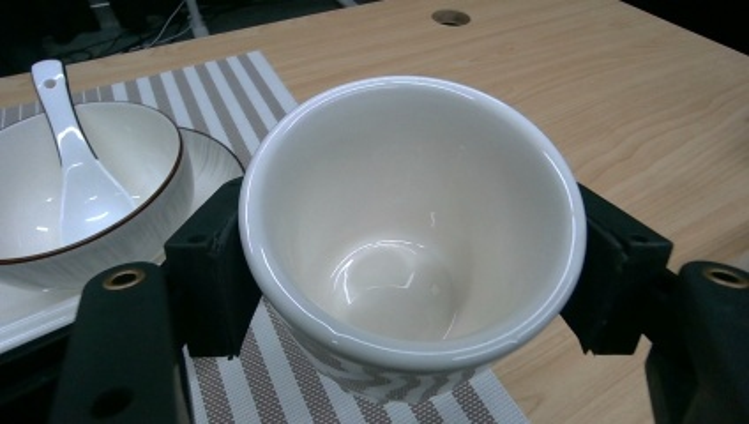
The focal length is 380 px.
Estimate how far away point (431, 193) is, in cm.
11.2
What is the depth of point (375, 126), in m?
0.099
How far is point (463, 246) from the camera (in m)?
0.111
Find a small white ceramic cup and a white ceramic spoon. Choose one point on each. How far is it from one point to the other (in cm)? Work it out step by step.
Small white ceramic cup: pixel (410, 219), depth ≈ 12.0 cm
White ceramic spoon: pixel (75, 166), depth ≈ 22.2 cm
Offset across the image ≈ 18.8 cm
Depth offset = 22.2 - 12.0 = 10.2 cm
Straight-line distance = sqrt(offset across the image^2 + depth offset^2) = sqrt(18.8^2 + 10.2^2) = 21.4 cm
